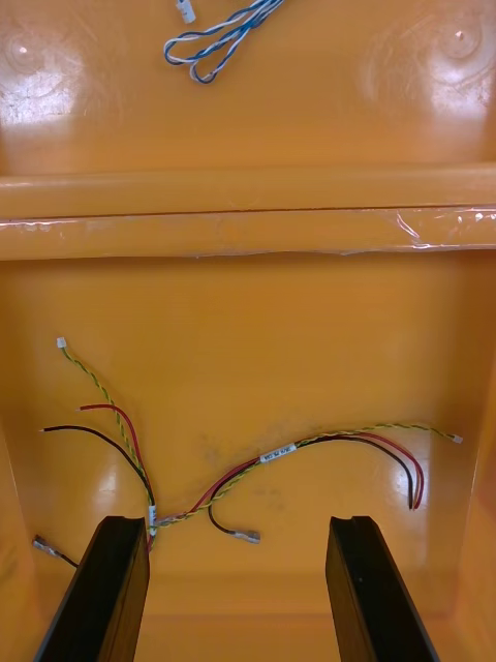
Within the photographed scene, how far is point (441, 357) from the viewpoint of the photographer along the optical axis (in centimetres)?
23.9

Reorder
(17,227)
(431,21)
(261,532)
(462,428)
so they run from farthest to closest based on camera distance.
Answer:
(261,532)
(462,428)
(431,21)
(17,227)

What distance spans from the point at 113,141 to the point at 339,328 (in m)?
0.156

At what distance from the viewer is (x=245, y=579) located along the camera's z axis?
0.288 m

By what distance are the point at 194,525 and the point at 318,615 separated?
12.0cm

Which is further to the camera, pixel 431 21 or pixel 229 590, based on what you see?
pixel 229 590

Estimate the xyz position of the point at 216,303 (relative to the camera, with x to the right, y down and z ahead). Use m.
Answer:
(-0.013, -0.015, 0.230)

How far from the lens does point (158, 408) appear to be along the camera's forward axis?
0.815 feet

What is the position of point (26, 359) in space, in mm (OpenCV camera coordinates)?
(-126, 17, 240)

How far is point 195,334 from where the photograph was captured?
0.235m

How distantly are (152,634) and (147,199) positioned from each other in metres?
0.304

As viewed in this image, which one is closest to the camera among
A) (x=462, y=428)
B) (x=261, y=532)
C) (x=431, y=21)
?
(x=431, y=21)

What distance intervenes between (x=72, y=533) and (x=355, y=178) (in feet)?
0.919

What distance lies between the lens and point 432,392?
0.805 feet

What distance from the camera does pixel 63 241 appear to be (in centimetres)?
15.8

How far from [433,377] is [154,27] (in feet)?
0.777

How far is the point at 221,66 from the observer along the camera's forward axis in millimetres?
195

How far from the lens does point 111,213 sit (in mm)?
154

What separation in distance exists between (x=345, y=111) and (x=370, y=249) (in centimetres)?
8.9

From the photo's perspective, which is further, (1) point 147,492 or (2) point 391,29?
(1) point 147,492

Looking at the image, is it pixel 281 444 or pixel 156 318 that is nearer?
pixel 156 318

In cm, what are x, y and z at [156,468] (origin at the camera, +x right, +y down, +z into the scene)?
(-5.3, 8.8, 26.1)

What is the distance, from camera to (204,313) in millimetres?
231
